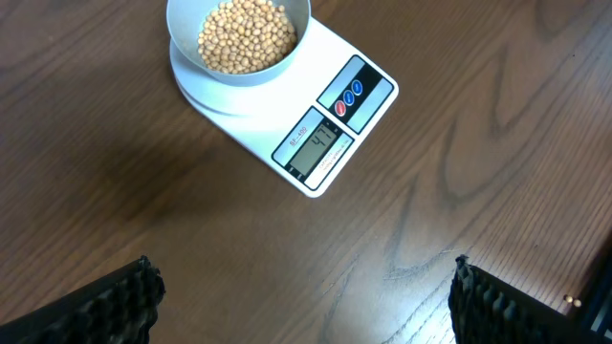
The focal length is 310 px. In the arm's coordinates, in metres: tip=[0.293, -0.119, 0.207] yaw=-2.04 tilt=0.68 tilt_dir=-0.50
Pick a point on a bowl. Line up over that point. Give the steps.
Bowl: pixel (189, 20)
Spot straight below the gripper: (301, 254)
Gap right in the image ≈ -0.103 m
Gap up in the image ≈ 0.206 m
Image right, in the arm's axes = (cos(yaw), sin(yaw)) = (cos(-2.04), sin(-2.04)) = (-0.452, -0.892)
Image up, in the arm's axes = (-sin(yaw), cos(yaw)) = (0.892, -0.452)
Move = gap right × image right + gap up × image up = -0.103 × (-0.452, -0.892) + 0.206 × (0.892, -0.452) = (0.230, -0.001) m
Target = tip + move = (0.293, -0.119) + (0.230, -0.001) = (0.523, -0.120) m
Distance to move = √(0.230² + (-0.001)²) = 0.230 m
Lined up before the move (within 0.02 m)? 0.230 ≥ 0.02, so no
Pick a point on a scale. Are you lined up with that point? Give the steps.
Scale: pixel (300, 118)
Spot straight below the gripper: (301, 254)
Gap right in the image ≈ -0.002 m
Gap up in the image ≈ 0.130 m
Image right, in the arm's axes = (cos(yaw), sin(yaw)) = (cos(-2.04), sin(-2.04)) = (-0.452, -0.892)
Image up, in the arm's axes = (-sin(yaw), cos(yaw)) = (0.892, -0.452)
Move = gap right × image right + gap up × image up = -0.002 × (-0.452, -0.892) + 0.130 × (0.892, -0.452) = (0.117, -0.057) m
Target = tip + move = (0.293, -0.119) + (0.117, -0.057) = (0.410, -0.176) m
Distance to move = √(0.117² + (-0.057)²) = 0.130 m
Lined up (within 0.02 m)? 0.130 ≥ 0.02, so no
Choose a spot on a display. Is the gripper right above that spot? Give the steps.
Display: pixel (316, 147)
Spot straight below the gripper: (301, 254)
Gap right in the image ≈ 0.013 m
Gap up in the image ≈ 0.102 m
Image right, in the arm's axes = (cos(yaw), sin(yaw)) = (cos(-2.04), sin(-2.04)) = (-0.452, -0.892)
Image up, in the arm's axes = (-sin(yaw), cos(yaw)) = (0.892, -0.452)
Move = gap right × image right + gap up × image up = 0.013 × (-0.452, -0.892) + 0.102 × (0.892, -0.452) = (0.085, -0.058) m
Target = tip + move = (0.293, -0.119) + (0.085, -0.058) = (0.378, -0.177) m
Distance to move = √(0.085² + (-0.058)²) = 0.103 m
Lined up (within 0.02 m)? 0.103 ≥ 0.02, so no
